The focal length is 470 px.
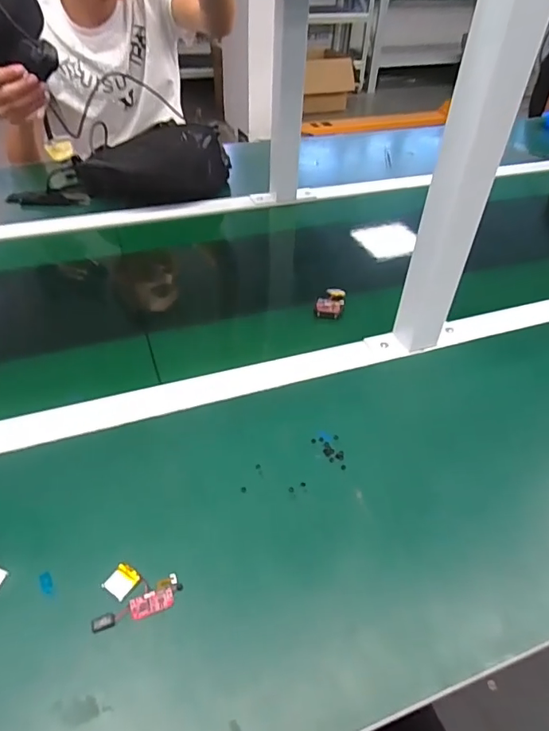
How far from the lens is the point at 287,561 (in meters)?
0.374

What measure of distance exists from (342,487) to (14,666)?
27.2 centimetres

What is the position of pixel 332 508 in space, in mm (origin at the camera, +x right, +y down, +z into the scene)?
(49, 122, 406)

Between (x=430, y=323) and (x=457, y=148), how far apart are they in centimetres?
18.7

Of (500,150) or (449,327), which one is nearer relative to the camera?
(500,150)

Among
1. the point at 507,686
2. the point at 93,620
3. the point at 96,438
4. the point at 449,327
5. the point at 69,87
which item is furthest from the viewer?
the point at 69,87

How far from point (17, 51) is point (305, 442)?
77.1cm

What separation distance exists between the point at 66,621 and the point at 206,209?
26.60 inches

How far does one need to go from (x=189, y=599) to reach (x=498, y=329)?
475 millimetres

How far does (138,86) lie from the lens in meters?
1.037

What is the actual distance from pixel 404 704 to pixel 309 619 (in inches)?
3.07

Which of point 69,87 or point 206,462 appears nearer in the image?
point 206,462

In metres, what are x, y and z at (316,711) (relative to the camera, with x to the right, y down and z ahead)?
(0.027, 0.223, 0.305)

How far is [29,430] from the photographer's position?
46.9 centimetres

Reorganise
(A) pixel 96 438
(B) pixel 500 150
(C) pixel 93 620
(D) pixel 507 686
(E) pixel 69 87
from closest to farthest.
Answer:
(C) pixel 93 620
(B) pixel 500 150
(A) pixel 96 438
(D) pixel 507 686
(E) pixel 69 87

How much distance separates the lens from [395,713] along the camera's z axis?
30.5 cm

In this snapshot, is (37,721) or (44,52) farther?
(44,52)

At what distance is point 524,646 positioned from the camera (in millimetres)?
332

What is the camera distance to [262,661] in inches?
12.77

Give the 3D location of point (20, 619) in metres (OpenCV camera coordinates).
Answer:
(-0.179, 0.179, 0.333)

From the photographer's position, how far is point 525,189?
163.8 cm

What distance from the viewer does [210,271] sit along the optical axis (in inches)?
43.79

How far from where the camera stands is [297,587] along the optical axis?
0.360 m
